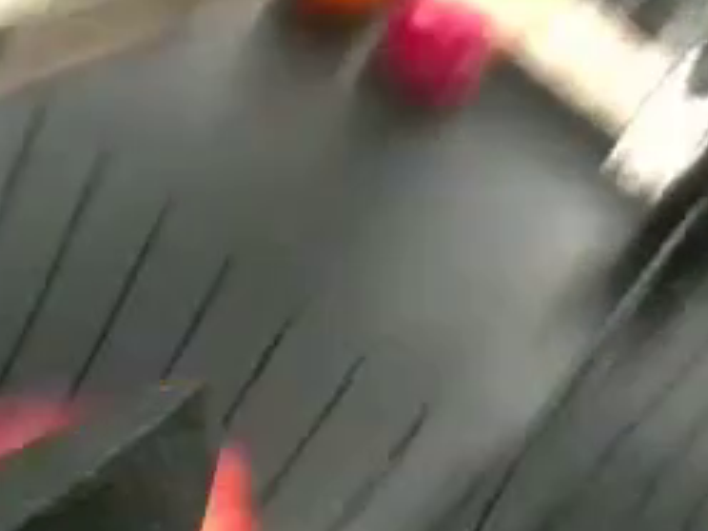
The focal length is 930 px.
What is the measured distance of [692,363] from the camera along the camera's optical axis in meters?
0.574

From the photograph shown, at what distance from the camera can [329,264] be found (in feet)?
1.695

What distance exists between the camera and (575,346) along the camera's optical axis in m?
0.545

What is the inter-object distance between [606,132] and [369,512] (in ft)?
1.396

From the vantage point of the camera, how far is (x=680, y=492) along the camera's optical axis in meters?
0.497

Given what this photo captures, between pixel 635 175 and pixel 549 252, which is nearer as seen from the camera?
pixel 549 252

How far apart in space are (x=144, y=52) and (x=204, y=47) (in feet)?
0.138

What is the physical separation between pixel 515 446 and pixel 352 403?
0.091 m

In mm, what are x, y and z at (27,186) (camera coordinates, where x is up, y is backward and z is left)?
(38, -475, 156)

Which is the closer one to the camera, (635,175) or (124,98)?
(124,98)

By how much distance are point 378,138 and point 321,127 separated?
0.130ft

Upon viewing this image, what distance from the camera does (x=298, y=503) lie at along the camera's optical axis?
411 mm

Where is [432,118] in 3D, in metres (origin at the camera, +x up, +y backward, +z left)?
(0.103, -0.647, -0.057)

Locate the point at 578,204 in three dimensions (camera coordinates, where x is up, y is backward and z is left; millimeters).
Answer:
(44, -645, -161)

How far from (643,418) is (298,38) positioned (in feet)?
1.131

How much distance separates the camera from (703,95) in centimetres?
82.7

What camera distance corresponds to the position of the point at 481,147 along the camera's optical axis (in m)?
0.646

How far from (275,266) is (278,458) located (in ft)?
0.378

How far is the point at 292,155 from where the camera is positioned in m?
0.567

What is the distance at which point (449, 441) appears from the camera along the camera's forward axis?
465mm
